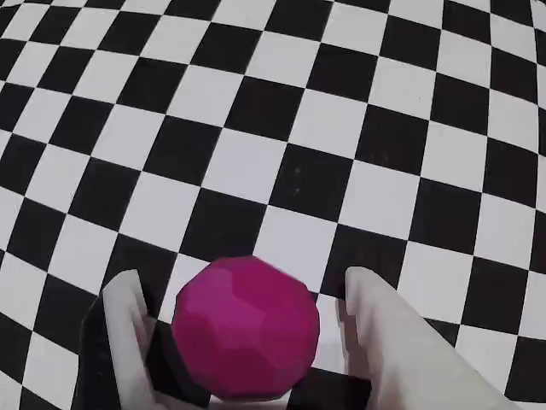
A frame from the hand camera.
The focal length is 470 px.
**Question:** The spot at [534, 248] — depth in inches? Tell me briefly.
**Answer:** Roughly 5.1 inches from the viewpoint.

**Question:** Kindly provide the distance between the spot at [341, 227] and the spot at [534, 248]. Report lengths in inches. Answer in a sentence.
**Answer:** I'd say 2.4 inches.

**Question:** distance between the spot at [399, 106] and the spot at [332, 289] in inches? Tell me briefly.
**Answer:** roughly 2.4 inches

